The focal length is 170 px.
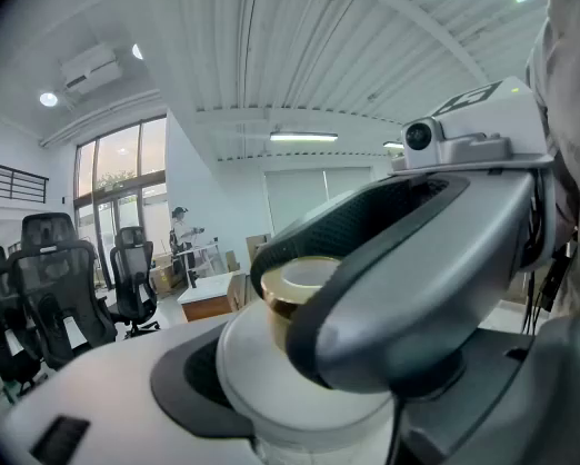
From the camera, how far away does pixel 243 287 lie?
317.7cm

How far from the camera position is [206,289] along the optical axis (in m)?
1.393

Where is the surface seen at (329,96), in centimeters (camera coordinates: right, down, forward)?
(49.6, -193.5, 194.3)

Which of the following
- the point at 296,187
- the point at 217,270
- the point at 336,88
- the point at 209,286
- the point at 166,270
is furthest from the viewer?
the point at 296,187

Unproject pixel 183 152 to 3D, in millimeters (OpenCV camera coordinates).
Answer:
(-2558, -1857, 3531)

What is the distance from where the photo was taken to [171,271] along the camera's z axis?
3073 mm

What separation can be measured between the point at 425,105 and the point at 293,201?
3.544m

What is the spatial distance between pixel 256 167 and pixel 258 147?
2.074 feet

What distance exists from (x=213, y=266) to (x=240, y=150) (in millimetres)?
2566

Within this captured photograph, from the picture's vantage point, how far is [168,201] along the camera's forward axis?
353.2 cm

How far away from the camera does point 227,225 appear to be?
3.917 metres

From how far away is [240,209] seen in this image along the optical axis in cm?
397.8

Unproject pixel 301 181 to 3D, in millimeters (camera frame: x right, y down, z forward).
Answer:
(291, -1344, 4336)

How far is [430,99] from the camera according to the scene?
5.745 feet

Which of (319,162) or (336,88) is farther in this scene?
(319,162)

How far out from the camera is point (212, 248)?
363.3 centimetres

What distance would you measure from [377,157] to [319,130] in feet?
10.327

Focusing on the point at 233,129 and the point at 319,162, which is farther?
the point at 319,162

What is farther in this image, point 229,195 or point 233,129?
point 229,195

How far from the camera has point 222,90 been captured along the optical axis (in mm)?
1632

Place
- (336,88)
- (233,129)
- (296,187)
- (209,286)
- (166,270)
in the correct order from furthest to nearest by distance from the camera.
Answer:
(296,187)
(166,270)
(233,129)
(336,88)
(209,286)

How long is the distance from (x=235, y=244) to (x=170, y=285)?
165.2cm

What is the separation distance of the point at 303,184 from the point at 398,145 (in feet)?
8.168
